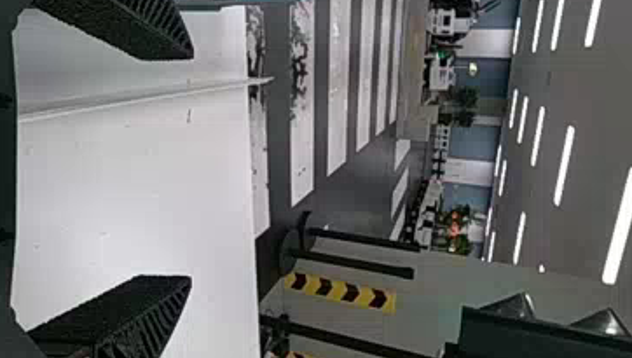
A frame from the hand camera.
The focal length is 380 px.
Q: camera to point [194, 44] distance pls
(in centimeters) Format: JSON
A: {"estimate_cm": 47}
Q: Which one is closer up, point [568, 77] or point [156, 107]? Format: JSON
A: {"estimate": "point [156, 107]"}
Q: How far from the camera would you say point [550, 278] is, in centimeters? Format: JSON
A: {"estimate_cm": 268}
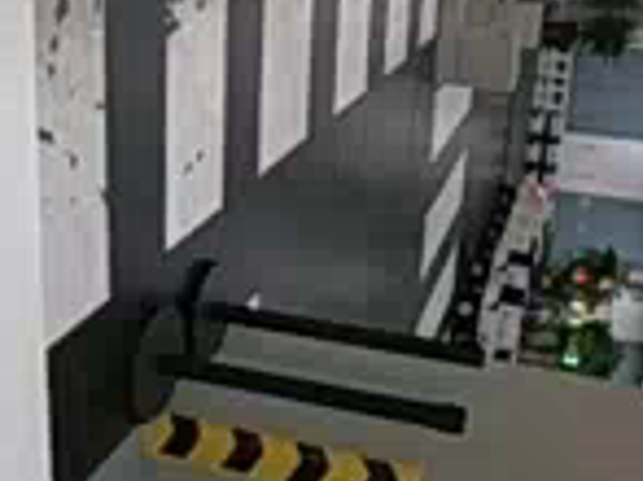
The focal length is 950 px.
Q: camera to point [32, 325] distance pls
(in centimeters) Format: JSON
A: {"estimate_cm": 67}
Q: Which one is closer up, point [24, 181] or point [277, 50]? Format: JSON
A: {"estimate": "point [24, 181]"}
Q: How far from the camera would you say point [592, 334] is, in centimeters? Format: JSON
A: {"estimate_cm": 1081}
